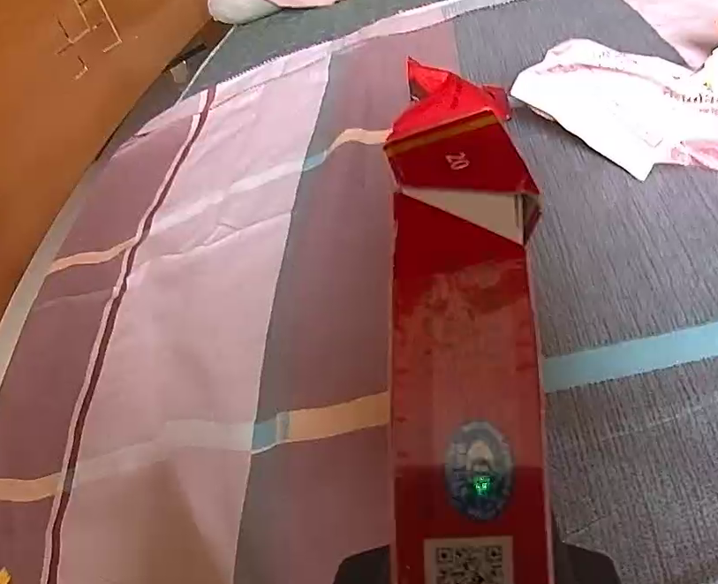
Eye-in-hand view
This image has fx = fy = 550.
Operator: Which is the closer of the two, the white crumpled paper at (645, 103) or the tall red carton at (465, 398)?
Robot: the tall red carton
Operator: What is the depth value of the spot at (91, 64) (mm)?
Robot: 583 mm
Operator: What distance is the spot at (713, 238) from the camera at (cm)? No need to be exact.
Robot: 21 cm
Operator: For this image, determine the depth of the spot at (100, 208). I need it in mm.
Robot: 496 mm
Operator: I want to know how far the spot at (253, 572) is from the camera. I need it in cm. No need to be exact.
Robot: 20 cm
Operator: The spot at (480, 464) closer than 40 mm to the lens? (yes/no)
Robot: no
